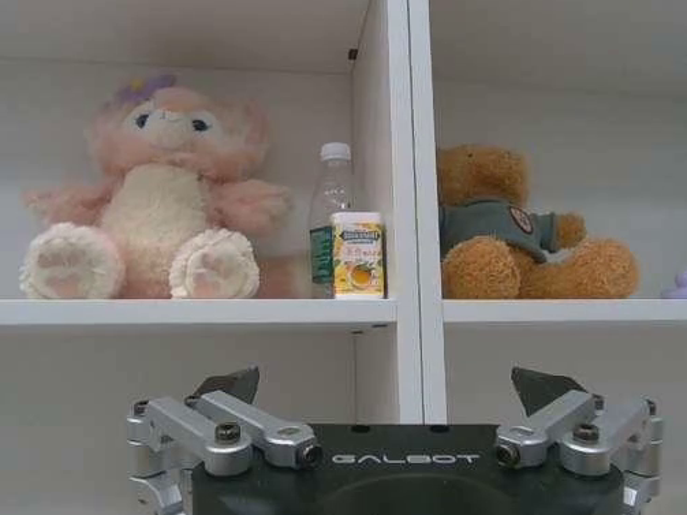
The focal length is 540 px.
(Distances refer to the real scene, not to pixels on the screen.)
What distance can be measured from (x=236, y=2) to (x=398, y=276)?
0.35 m

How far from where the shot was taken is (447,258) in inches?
18.65

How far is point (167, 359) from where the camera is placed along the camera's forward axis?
2.029ft

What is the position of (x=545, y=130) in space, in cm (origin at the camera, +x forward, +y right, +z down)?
(74.0, 28.5, -17.9)

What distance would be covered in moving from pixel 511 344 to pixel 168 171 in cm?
45.8

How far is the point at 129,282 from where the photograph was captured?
489 mm

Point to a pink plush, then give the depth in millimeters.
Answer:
(156, 197), 519 millimeters

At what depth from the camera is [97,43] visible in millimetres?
632

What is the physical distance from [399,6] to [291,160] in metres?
0.26

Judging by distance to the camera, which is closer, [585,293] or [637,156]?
[585,293]

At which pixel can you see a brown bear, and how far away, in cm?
(511, 228), 57.2 cm

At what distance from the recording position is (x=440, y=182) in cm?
63.0

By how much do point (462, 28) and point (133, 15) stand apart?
36.7cm

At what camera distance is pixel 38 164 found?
2.104ft

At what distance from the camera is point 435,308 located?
42.8cm

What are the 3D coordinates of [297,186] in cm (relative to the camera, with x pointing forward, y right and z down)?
(67.7, -5.8, -9.0)

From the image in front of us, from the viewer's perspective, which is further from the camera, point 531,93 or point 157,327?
point 531,93

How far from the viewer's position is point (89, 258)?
421 millimetres

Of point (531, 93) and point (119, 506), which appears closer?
point (119, 506)
